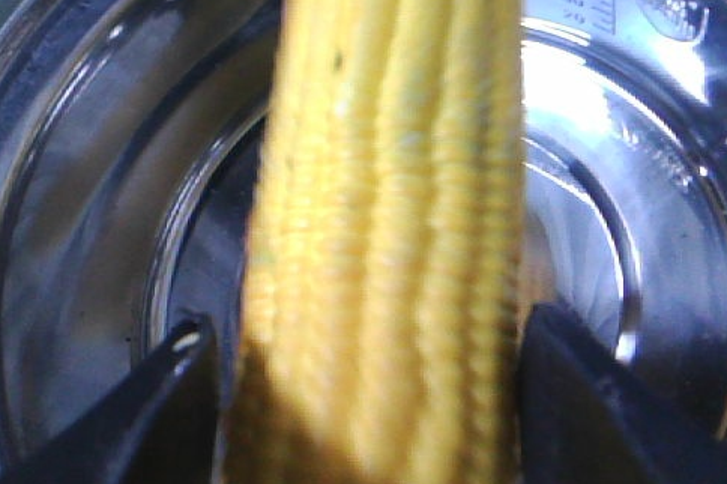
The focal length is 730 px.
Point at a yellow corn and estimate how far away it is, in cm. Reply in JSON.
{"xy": [397, 164], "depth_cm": 10.8}
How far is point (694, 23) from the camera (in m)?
0.181
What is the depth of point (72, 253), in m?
0.220
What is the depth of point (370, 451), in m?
0.098
